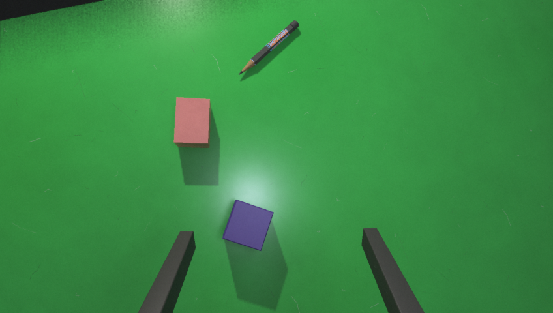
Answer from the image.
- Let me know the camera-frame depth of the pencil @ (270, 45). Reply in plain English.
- The camera sees the pencil @ (270, 45) at a depth of 32.2 cm.
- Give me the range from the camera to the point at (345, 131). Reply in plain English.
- The distance from the camera to the point at (345, 131) is 33.0 cm.
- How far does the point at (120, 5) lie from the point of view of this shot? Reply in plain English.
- Looking through the camera, the point at (120, 5) is about 31.2 cm away.
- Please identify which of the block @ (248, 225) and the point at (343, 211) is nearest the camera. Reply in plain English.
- Measured from the camera, the closer of the block @ (248, 225) and the point at (343, 211) is the block @ (248, 225).
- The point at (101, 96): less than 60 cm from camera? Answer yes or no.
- Yes.
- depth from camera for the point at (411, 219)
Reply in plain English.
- The depth of the point at (411, 219) is 32.8 cm.
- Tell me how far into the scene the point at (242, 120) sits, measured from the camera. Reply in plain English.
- The camera sees the point at (242, 120) at a depth of 31.5 cm.
